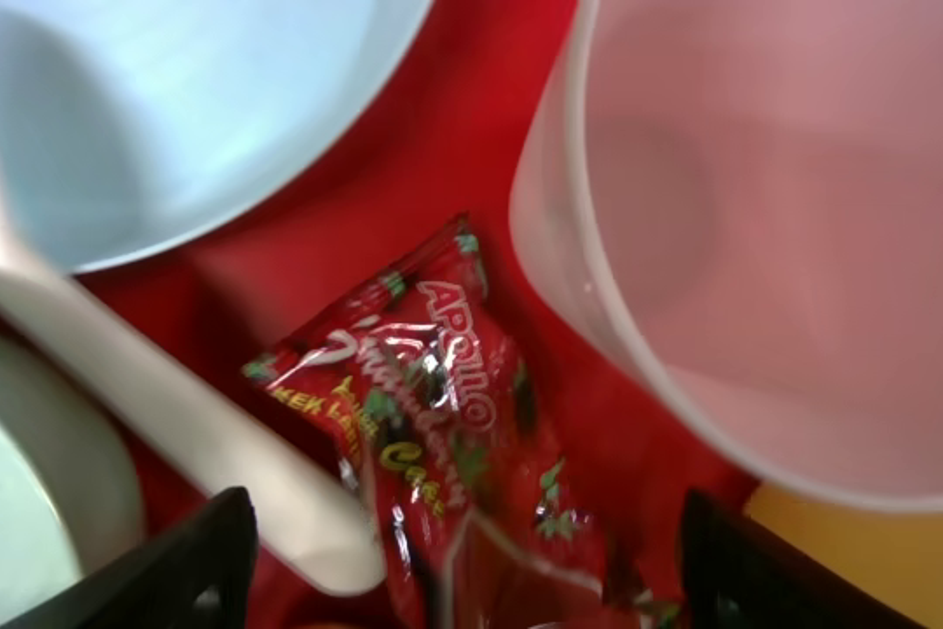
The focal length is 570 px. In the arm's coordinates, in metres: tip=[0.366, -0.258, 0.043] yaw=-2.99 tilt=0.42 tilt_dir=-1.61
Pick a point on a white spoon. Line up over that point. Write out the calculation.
White spoon: pixel (210, 439)
Where the gripper would land: (461, 483)
Offset right in the picture ~ -0.052 m
Offset up in the picture ~ 0.006 m
Picture right, in the arm's axes = (cos(yaw), sin(yaw)) = (cos(-2.99), sin(-2.99)) = (-0.989, -0.151)
Picture up, in the arm's axes = (-sin(yaw), cos(yaw)) = (0.151, -0.989)
Move = offset right * picture right + offset up * picture up = -0.052 * (-0.989, -0.151) + 0.006 * (0.151, -0.989) = (0.052, 0.002) m
New position = tip + move = (0.366, -0.258) + (0.052, 0.002) = (0.418, -0.256) m
Length of the move = sqrt(0.052**2 + 0.002**2) = 0.052 m
Lined up to begin with (within 0.02 m)? 0.052 >= 0.02, so no
